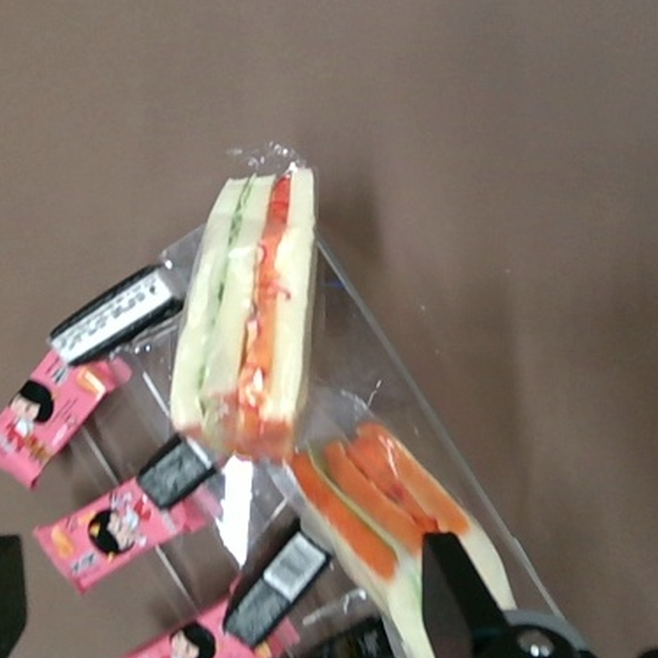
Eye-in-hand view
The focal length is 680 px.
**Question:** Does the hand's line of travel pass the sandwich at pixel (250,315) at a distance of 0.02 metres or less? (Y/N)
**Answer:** N

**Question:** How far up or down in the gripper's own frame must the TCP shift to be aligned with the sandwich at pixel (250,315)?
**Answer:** up by 3.3 centimetres

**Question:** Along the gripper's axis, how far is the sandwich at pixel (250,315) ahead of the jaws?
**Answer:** 13.0 centimetres

